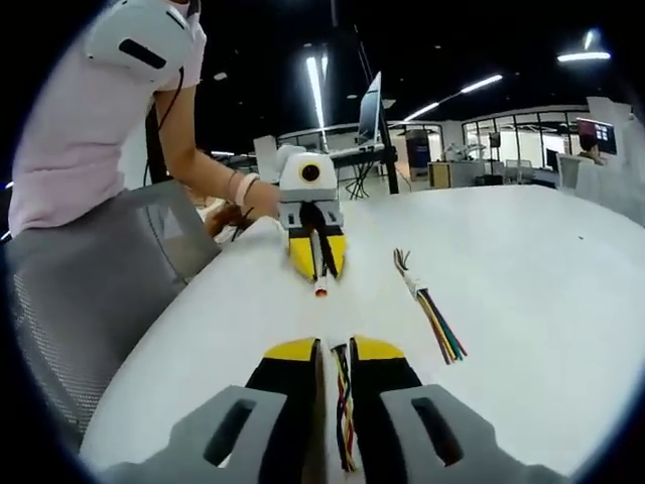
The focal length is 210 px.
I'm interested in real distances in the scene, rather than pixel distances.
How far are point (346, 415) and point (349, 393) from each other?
1.4 centimetres

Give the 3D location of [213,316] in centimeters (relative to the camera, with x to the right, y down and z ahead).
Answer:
(-11.0, 6.6, 17.3)

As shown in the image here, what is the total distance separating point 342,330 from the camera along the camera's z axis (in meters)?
0.141

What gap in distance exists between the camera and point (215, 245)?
35.7 centimetres

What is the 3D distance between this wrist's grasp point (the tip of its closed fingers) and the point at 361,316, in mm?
28

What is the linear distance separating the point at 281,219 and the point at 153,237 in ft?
0.609

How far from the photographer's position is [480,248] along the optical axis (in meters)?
0.213

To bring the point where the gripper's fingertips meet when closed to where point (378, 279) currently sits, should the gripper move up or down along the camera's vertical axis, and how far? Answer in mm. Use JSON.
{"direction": "up", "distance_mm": 24}

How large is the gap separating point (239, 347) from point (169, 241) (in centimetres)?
21.7

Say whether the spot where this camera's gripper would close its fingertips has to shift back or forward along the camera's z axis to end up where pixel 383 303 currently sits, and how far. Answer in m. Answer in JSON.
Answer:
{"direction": "forward", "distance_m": 0.034}

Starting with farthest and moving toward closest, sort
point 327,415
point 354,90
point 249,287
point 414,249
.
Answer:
point 354,90 → point 414,249 → point 249,287 → point 327,415

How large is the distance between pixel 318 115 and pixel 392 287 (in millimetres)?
5468

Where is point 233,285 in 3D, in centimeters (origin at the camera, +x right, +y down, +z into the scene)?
(-11.0, 4.6, 22.6)

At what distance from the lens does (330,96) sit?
384.8cm

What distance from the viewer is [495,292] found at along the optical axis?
136mm

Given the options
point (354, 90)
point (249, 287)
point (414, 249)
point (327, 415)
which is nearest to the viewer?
point (327, 415)

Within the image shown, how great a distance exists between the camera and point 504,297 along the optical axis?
12.7 centimetres

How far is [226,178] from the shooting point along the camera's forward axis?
1.082 ft

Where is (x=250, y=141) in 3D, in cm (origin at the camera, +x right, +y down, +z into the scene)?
(-203.8, -271.1, 478.5)

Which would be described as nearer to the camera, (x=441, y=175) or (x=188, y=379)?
(x=188, y=379)

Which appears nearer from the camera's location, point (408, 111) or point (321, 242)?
point (321, 242)

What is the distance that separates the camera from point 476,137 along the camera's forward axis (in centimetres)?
428.0

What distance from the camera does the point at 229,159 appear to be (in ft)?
15.611

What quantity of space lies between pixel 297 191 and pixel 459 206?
0.362 meters

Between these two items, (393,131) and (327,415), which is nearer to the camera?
(327,415)

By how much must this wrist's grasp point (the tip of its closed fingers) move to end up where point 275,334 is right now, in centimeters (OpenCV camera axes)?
(-5.1, 1.0, 1.7)

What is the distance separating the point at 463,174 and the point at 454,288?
5159mm
